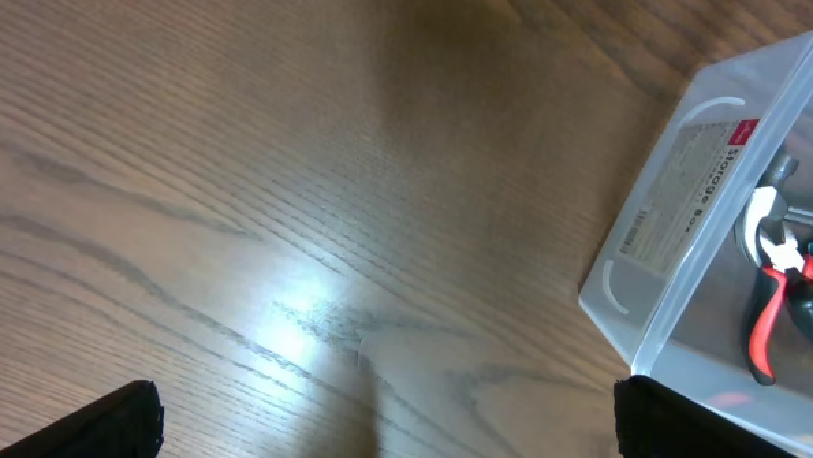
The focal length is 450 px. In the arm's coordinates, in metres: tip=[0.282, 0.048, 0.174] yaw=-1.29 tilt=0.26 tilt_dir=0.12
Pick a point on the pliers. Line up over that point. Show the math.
Pliers: at (790, 282)
Spot straight below the gripper: (389, 235)
Error right in the image ~ 0.256 m
Error up in the image ~ -0.028 m
Image right, in the arm's axes = (cos(yaw), sin(yaw)) = (cos(-1.29), sin(-1.29)) = (0.277, -0.961)
Image up, in the arm's axes = (-sin(yaw), cos(yaw)) = (0.961, 0.277)
Move = error right * image right + error up * image up = 0.256 * (0.277, -0.961) + (-0.028) * (0.961, 0.277) = (0.044, -0.254) m
Target = tip + move = (0.282, 0.048) + (0.044, -0.254) = (0.326, -0.206) m
Distance to move = sqrt(0.044**2 + (-0.254)**2) = 0.258 m
Already lined up (within 0.02 m)? 0.258 >= 0.02, so no
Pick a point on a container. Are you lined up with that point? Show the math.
Container: at (666, 293)
Spot straight below the gripper: (389, 235)
Error right in the image ~ 0.119 m
Error up in the image ~ -0.007 m
Image right, in the arm's axes = (cos(yaw), sin(yaw)) = (cos(-1.29), sin(-1.29)) = (0.277, -0.961)
Image up, in the arm's axes = (-sin(yaw), cos(yaw)) = (0.961, 0.277)
Move = error right * image right + error up * image up = 0.119 * (0.277, -0.961) + (-0.007) * (0.961, 0.277) = (0.026, -0.116) m
Target = tip + move = (0.282, 0.048) + (0.026, -0.116) = (0.308, -0.068) m
Distance to move = sqrt(0.026**2 + (-0.116)**2) = 0.119 m
Lined up (within 0.02 m)? 0.119 >= 0.02, so no
